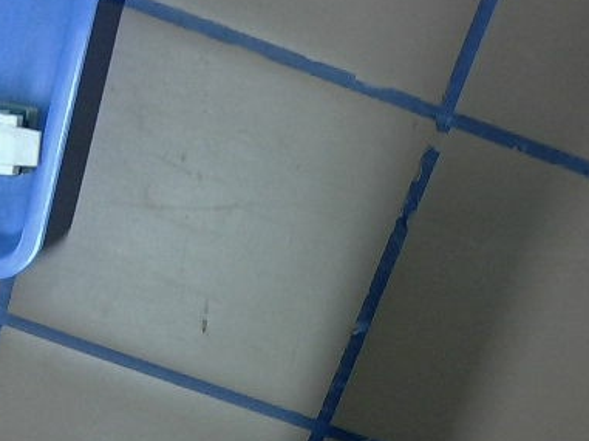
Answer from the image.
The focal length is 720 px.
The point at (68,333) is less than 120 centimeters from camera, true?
Yes.
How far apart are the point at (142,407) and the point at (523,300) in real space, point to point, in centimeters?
approx 28 centimeters
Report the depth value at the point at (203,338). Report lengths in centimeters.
The point at (203,338) sits about 50 centimeters away.
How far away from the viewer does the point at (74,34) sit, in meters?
Close to 0.44 meters.
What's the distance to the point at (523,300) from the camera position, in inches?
Depth: 19 inches.
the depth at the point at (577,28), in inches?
Its depth is about 17 inches.
